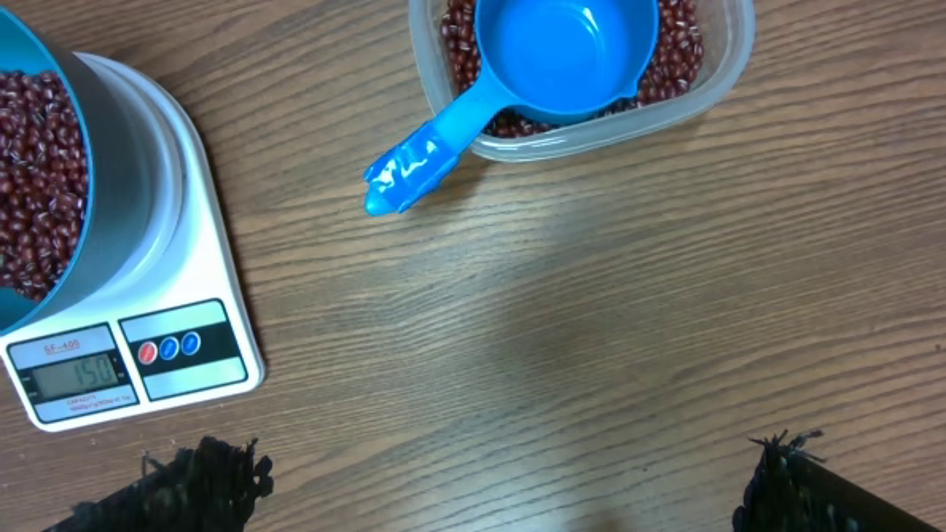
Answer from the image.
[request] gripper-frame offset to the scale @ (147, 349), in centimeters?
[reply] left 22.3 cm; down 9.8 cm; forward 19.9 cm
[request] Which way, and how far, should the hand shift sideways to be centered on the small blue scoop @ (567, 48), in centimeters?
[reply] right 3.1 cm
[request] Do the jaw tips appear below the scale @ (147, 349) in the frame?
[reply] yes
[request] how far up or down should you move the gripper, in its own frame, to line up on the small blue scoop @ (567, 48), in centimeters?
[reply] up 7.2 cm
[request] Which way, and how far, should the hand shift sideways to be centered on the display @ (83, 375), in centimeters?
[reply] left 26.6 cm
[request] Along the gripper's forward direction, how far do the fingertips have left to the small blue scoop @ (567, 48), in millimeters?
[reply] 223 mm
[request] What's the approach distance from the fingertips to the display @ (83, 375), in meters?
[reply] 0.195 m
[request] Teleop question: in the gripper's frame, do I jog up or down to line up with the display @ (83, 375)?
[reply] down
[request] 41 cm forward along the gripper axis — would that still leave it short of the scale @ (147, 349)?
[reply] no
